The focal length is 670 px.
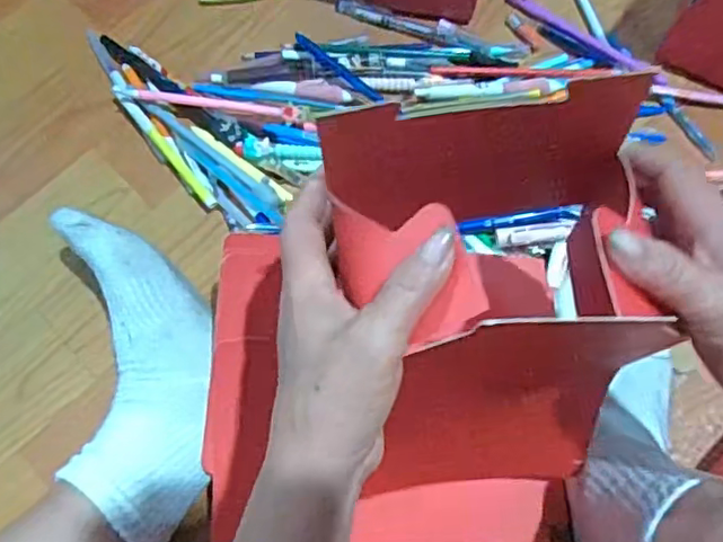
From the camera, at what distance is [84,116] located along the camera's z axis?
0.583 metres

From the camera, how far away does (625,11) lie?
0.632 m

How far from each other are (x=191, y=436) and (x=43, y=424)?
15.1 centimetres

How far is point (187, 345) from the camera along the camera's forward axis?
0.471 meters

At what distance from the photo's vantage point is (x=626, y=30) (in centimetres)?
63.1

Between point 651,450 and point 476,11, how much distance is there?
40.9 cm

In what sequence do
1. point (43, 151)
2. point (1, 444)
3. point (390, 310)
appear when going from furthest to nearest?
point (43, 151), point (1, 444), point (390, 310)

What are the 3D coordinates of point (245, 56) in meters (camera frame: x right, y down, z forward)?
(-0.106, -0.196, 0.604)

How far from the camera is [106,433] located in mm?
450

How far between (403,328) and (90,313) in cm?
36.5

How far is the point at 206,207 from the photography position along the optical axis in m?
0.565

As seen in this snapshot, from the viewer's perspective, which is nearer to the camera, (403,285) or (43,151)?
(403,285)

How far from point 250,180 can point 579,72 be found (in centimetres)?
31.7

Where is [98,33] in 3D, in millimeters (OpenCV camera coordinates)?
(-241, -218, 604)

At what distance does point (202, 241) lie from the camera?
0.557 metres

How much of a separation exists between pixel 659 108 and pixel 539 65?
113mm

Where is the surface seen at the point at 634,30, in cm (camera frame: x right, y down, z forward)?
(25.7, -22.6, 63.0)

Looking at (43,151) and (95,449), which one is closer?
(95,449)

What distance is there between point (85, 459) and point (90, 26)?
392mm

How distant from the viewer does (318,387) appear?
266mm

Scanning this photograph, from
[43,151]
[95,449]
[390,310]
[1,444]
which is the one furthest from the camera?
[43,151]

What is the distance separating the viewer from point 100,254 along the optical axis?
46.8 centimetres

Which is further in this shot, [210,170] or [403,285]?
[210,170]
